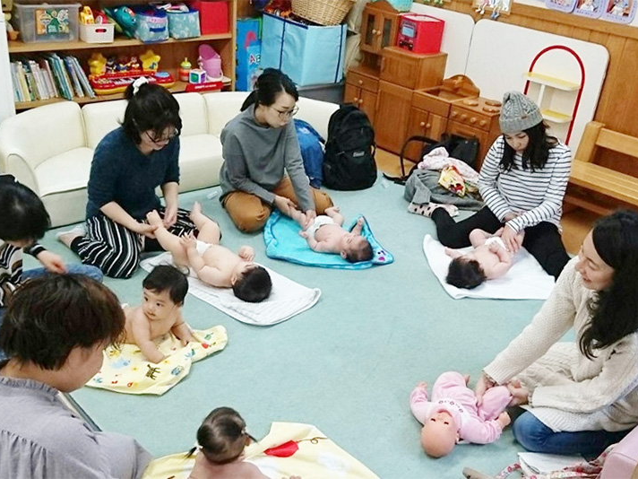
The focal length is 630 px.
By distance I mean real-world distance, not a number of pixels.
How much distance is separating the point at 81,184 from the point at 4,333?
2.06 metres

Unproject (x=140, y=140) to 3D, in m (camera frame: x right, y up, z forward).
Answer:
(-0.74, 0.41, 2.61)

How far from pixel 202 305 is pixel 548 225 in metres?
1.77

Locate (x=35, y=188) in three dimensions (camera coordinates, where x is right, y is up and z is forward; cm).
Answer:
(-131, 23, 291)

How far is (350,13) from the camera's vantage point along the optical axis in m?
4.94

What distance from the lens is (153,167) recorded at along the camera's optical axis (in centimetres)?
279

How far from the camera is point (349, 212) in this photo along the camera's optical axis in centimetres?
366

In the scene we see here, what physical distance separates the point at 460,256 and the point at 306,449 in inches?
60.5

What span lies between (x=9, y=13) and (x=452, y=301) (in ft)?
9.48

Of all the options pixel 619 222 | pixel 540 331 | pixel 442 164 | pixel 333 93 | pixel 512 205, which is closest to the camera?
pixel 619 222

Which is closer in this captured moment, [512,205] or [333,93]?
[512,205]

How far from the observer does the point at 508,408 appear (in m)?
2.19

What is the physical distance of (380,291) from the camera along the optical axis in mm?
2894

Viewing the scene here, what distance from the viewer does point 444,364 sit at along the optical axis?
244 cm

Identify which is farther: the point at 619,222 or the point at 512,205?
the point at 512,205

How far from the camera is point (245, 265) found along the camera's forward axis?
2.70m

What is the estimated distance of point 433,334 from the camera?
2630 mm

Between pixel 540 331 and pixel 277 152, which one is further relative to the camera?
pixel 277 152

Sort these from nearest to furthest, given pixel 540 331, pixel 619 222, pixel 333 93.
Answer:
pixel 619 222, pixel 540 331, pixel 333 93

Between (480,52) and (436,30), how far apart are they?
0.37 meters

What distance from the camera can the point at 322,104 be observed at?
420 cm

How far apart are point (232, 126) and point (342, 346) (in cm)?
133

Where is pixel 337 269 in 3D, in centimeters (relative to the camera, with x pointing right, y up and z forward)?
(9, -14, 304)
